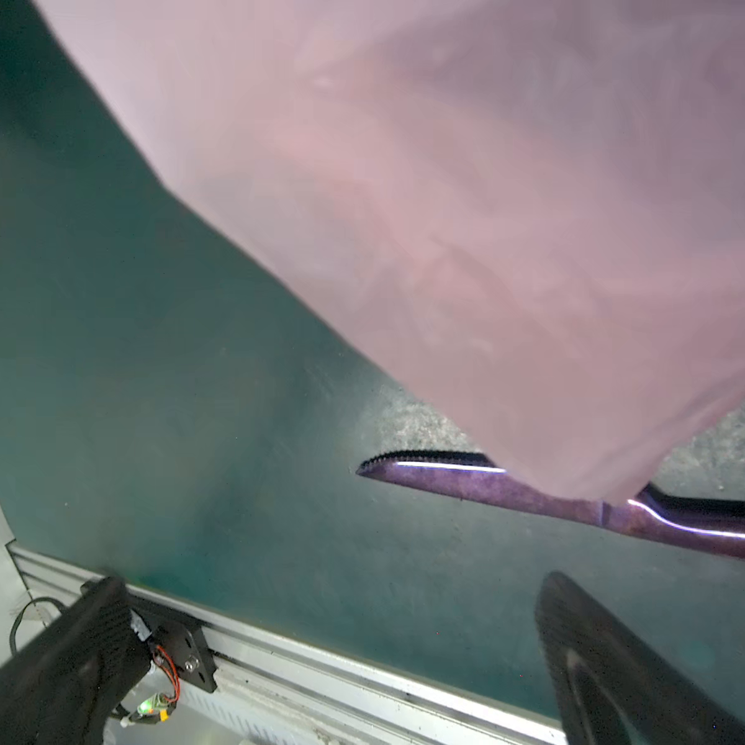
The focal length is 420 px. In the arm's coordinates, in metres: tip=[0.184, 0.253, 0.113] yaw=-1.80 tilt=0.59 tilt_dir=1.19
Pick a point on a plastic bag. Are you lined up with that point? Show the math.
Plastic bag: pixel (585, 203)
Where the gripper would land: (457, 410)
Error right in the picture ≈ 0.031 m
Error up in the picture ≈ 0.076 m
Picture right, in the arm's axes = (cos(yaw), sin(yaw)) = (cos(-1.80), sin(-1.80)) = (-0.227, -0.974)
Picture up, in the arm's axes = (-sin(yaw), cos(yaw)) = (0.974, -0.227)
Move = error right × picture right + error up × picture up = 0.031 × (-0.227, -0.974) + 0.076 × (0.974, -0.227) = (0.067, -0.047) m
Target = tip + move = (0.184, 0.253) + (0.067, -0.047) = (0.251, 0.206) m
Length of the move = √(0.067² + (-0.047)²) = 0.082 m
Lined up (within 0.02 m)? 0.082 ≥ 0.02, so no
